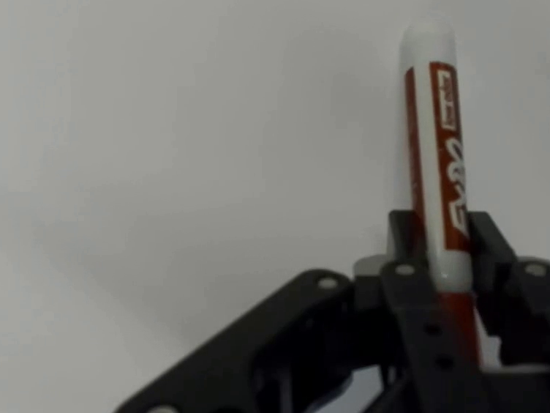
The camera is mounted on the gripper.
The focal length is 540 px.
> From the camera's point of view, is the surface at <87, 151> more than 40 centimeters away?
no
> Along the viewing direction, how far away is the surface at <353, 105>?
19.8 centimeters
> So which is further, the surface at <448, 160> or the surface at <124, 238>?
the surface at <124, 238>
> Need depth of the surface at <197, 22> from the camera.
18.9 centimeters
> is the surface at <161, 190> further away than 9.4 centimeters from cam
yes
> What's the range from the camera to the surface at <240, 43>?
19.1 centimeters
